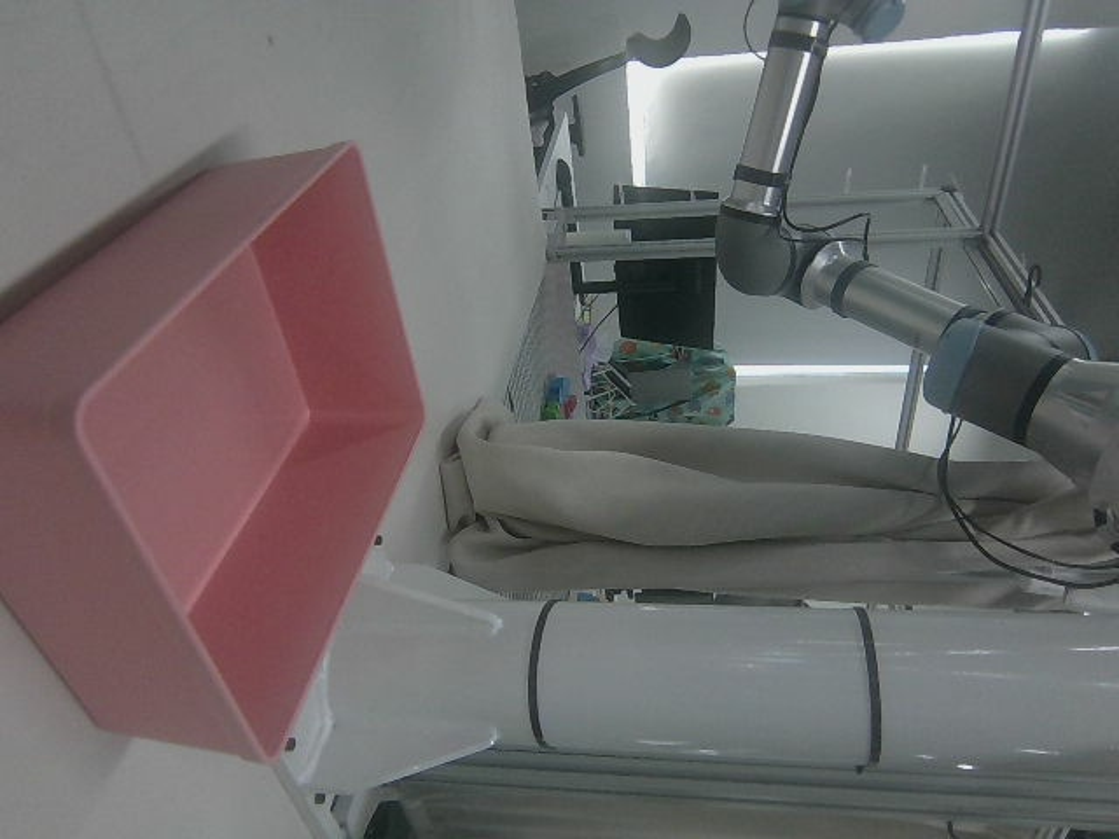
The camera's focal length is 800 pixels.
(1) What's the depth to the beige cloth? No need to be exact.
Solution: About 1004 mm from the camera.
